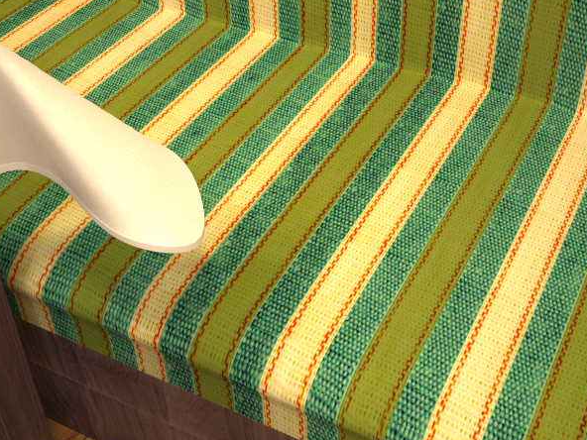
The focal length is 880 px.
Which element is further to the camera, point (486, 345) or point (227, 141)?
point (227, 141)

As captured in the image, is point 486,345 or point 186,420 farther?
point 186,420

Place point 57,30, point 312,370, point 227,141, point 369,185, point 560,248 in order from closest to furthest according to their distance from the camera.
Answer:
point 312,370 < point 560,248 < point 369,185 < point 227,141 < point 57,30

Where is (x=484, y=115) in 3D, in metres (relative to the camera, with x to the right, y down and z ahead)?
(0.29, -0.16, 1.33)

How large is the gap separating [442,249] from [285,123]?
345 millimetres

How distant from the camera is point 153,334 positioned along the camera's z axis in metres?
1.06

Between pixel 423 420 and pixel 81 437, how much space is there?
1.99ft

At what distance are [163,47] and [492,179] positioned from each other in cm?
62

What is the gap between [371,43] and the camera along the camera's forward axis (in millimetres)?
1429

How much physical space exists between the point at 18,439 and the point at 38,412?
0.14ft

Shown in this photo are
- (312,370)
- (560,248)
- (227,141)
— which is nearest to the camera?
(312,370)

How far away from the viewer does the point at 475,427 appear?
93 centimetres

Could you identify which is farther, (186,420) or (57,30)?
(57,30)

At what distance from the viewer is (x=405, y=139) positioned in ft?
4.22

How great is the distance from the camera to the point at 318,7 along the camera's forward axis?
4.71 feet

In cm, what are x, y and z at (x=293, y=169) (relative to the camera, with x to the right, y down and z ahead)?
(0, -7, 124)

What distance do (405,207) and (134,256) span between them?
36cm

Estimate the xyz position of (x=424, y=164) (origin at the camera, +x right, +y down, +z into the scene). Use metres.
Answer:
(0.19, -0.08, 1.24)

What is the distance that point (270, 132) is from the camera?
131cm

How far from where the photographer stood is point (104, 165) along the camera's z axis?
90 centimetres

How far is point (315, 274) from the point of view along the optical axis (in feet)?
3.55

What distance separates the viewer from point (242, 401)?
1052mm

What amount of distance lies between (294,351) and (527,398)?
26cm
